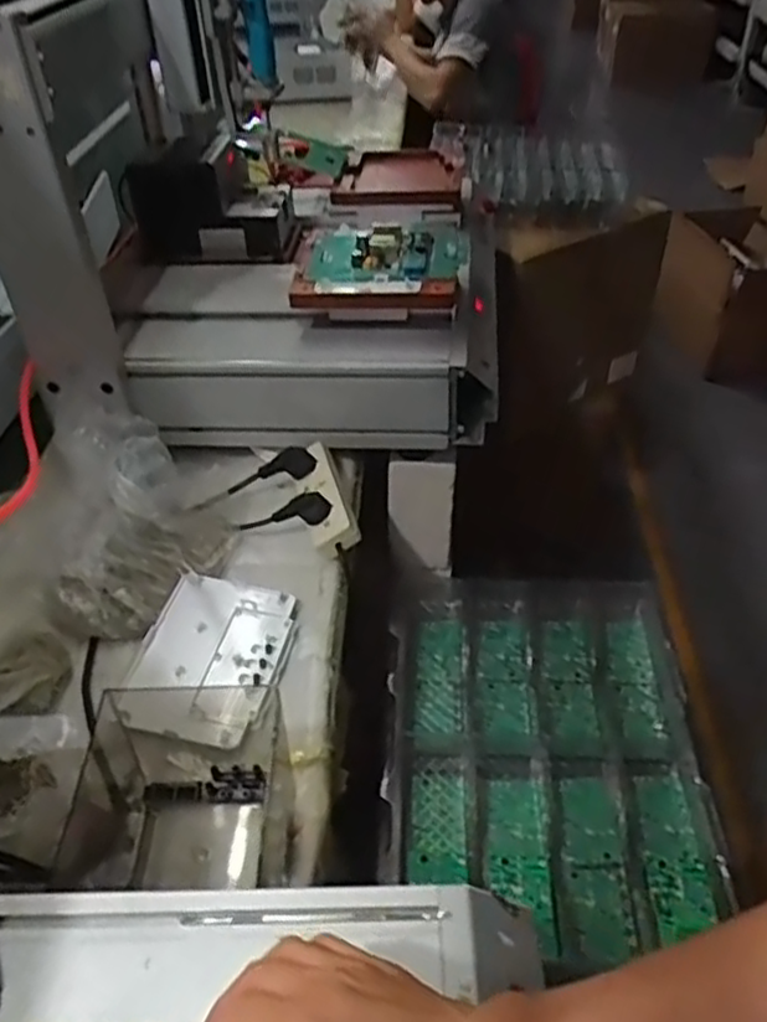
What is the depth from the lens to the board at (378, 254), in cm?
100.9
